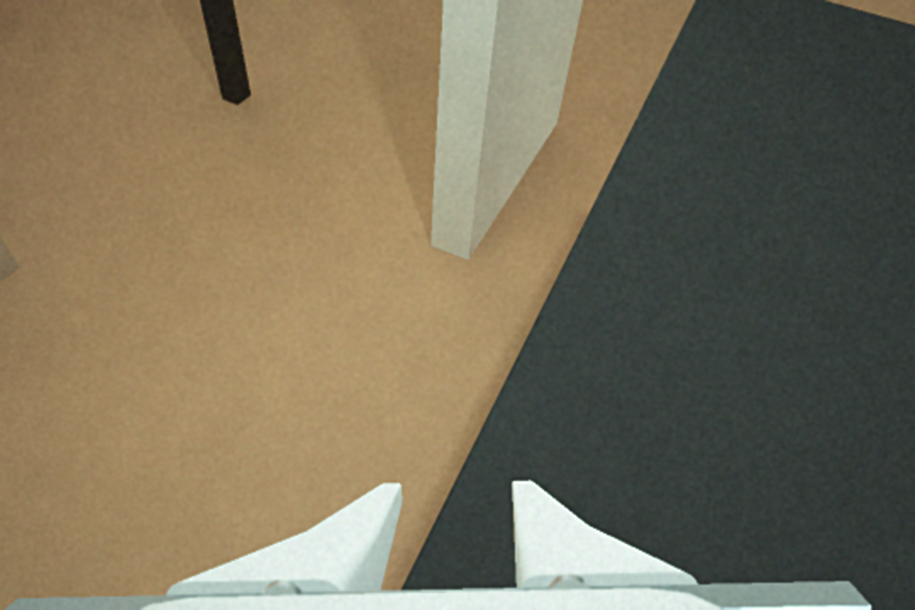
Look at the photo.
Q1. In the direction the gripper is pointing, how far off is the spot at pixel (x=646, y=422)? A rough figure will do. Tell me briefly.
A1. 23 centimetres ahead.

Q2. Sideways move to line up with the spot at pixel (x=646, y=422), please. A rough figure will do. Tell me briefly.
A2. From here, 9 centimetres to the right.

Q3. Is the spot at pixel (x=697, y=312) positioned to the left or right of the gripper in this frame? Answer in a sentence.
A3. The answer is right.

Q4. Can you tell how far the spot at pixel (x=753, y=309) is from the camera? A rough figure will do. Tell me briefly.
A4. Estimated at 43 centimetres.

Q5. By how much should the gripper move forward to bring its tips level with the spot at pixel (x=697, y=312)? A rough figure will do. Answer in a sentence.
A5. The spot at pixel (x=697, y=312) is 30 centimetres ahead.

Q6. Relative to the gripper, how far over to the left or right is the spot at pixel (x=753, y=309)? A rough figure will do. Tell me briefly.
A6. Should be 18 centimetres to the right.

